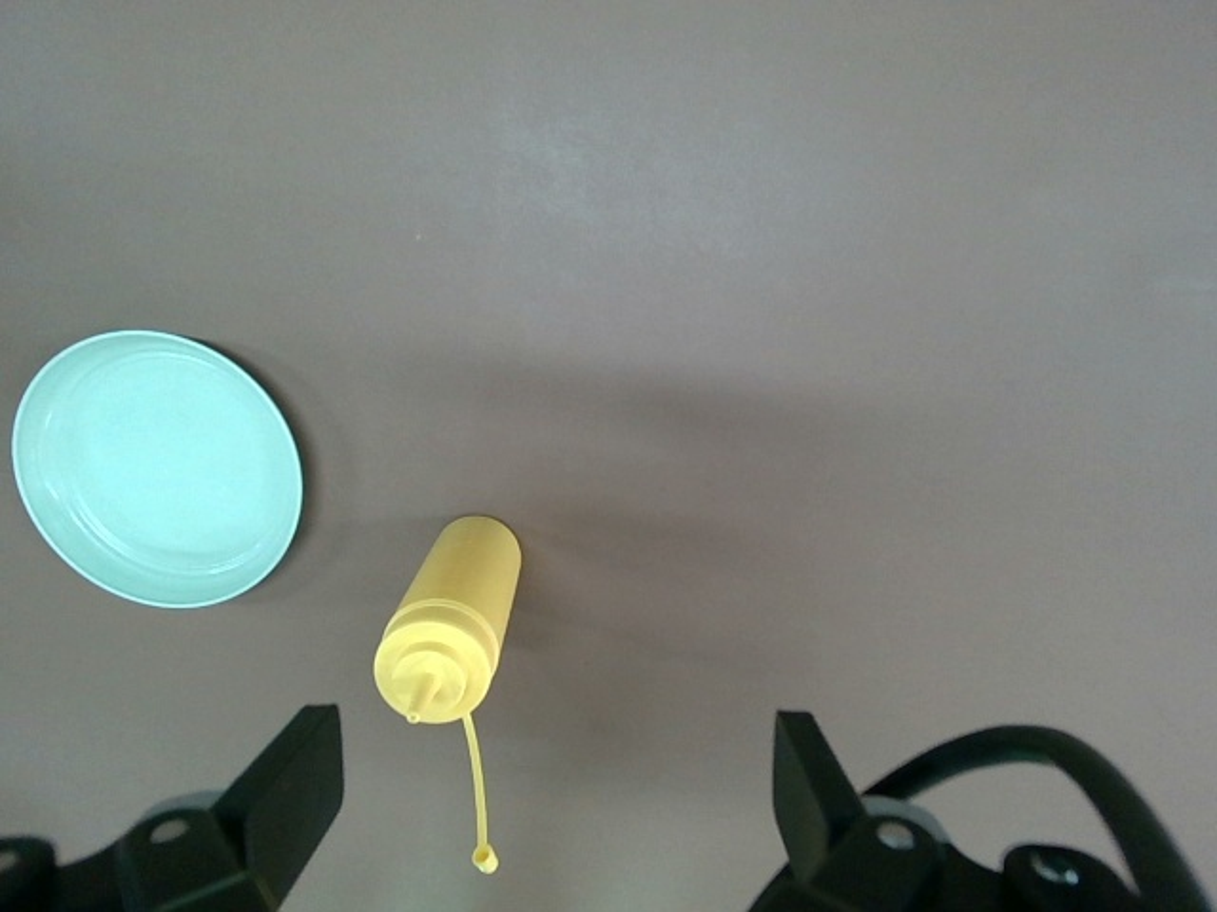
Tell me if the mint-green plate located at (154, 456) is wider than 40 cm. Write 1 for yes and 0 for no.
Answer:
0
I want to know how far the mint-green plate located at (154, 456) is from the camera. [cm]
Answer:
roughly 52.1 cm
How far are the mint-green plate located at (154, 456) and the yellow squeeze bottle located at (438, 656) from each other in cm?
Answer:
roughly 29.8 cm
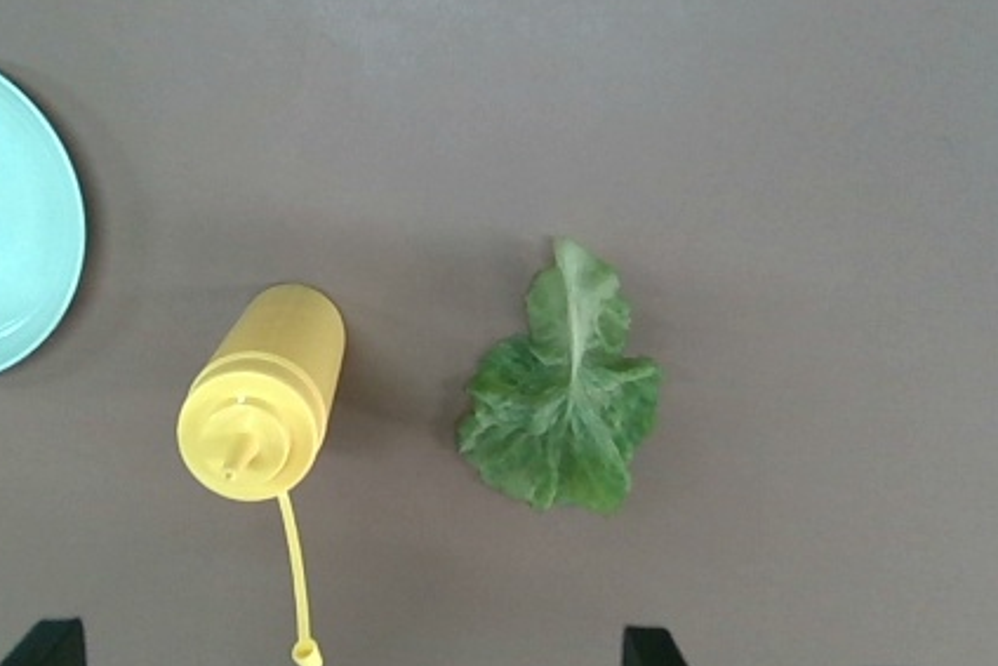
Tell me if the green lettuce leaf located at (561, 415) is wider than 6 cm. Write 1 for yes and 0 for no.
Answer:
1
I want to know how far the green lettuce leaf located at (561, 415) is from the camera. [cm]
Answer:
roughly 54.5 cm
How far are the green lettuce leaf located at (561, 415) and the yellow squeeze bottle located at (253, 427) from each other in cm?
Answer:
roughly 22.3 cm
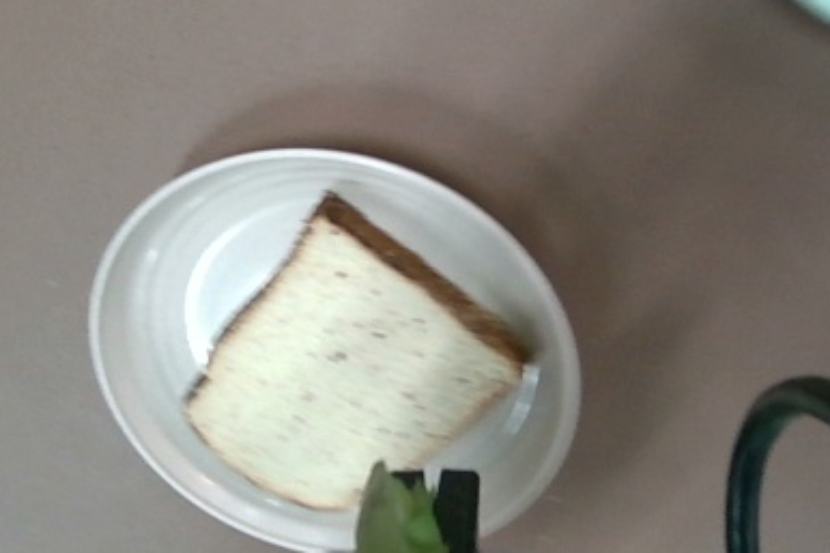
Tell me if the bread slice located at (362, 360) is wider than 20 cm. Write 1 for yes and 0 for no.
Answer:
0
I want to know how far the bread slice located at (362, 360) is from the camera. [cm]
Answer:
roughly 34.2 cm
